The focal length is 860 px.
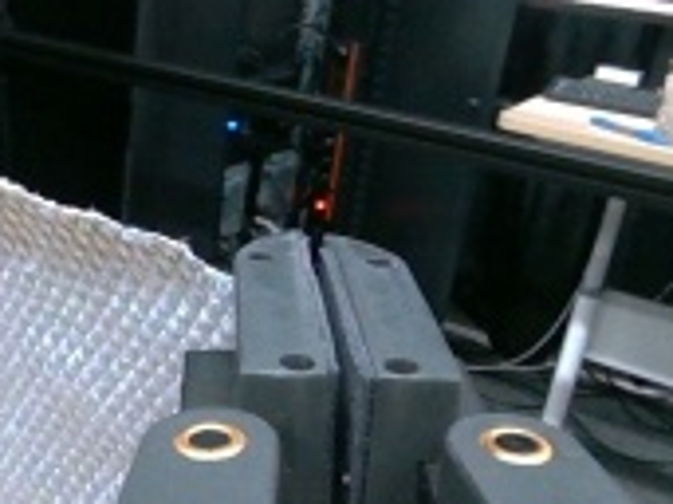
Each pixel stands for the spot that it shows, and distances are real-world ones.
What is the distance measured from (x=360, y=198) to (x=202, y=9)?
692mm

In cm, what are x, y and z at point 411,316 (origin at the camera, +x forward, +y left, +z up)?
(9.2, -0.8, -0.7)

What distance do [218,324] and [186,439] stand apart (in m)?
0.053

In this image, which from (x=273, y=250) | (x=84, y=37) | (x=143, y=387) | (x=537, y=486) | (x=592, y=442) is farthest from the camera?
(x=592, y=442)

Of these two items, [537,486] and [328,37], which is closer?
[537,486]

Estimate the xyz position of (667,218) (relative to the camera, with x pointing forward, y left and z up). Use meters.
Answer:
(1.800, -0.656, 0.066)

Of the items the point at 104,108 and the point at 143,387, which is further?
the point at 104,108

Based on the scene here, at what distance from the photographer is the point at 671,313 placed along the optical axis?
157.5cm

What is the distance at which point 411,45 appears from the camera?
1.836 metres

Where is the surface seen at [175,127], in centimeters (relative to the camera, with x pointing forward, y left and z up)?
(157.2, 30.2, 23.0)

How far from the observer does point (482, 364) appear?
80.50 inches

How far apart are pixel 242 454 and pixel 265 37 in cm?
192.9

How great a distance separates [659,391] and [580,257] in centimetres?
37.3

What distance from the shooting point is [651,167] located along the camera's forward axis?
103.8 centimetres

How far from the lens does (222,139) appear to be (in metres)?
1.621

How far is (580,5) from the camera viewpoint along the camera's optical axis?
4.790ft

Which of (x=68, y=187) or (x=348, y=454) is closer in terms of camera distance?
(x=348, y=454)

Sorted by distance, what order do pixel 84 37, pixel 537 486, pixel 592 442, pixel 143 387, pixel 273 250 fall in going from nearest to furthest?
pixel 537 486 → pixel 273 250 → pixel 143 387 → pixel 84 37 → pixel 592 442

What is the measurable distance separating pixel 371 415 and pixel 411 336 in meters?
0.011

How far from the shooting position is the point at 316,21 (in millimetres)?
2025

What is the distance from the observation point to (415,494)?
8.1cm

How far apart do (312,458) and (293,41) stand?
2.004 meters

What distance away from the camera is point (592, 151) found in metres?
1.077
